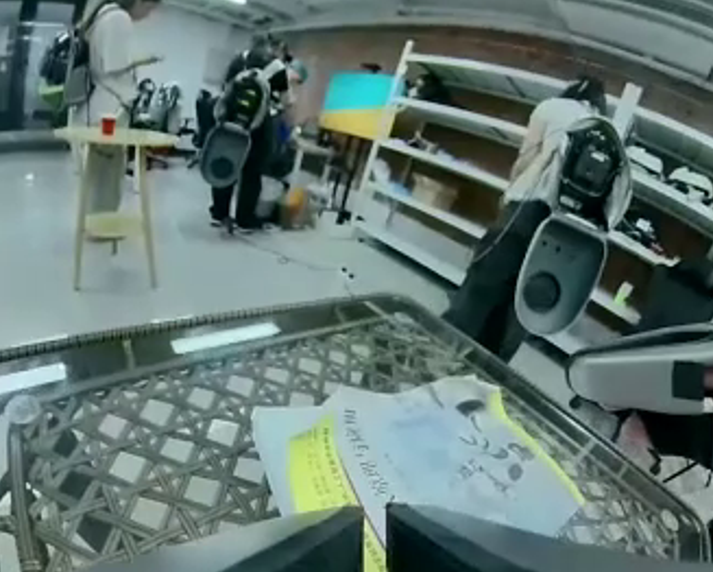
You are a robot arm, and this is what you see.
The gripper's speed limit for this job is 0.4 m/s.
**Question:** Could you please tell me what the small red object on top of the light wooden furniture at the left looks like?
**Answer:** A red cup

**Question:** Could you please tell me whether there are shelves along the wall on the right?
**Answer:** Yes, there are white shelves along the wall on the right.

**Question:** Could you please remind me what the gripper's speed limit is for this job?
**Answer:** The gripper's speed limit is 0.4 m/s.

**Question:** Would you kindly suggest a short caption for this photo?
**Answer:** People wearing backpack gear in a workroom

**Question:** How far is the spot located at [118, 225] from where the picture was taken? (in m)
**Answer:** The distance from the camera to the spot located at [118, 225] is 1.49 metres.

